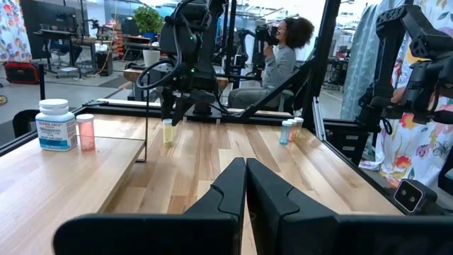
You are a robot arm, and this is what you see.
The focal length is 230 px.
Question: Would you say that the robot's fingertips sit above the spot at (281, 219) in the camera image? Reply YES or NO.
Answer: YES.

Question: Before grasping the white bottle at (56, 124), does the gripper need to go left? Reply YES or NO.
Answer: YES.

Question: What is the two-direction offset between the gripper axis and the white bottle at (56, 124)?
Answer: 29.8 cm left, then 6.6 cm down.

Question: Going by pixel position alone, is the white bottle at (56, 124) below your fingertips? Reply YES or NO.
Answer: NO.

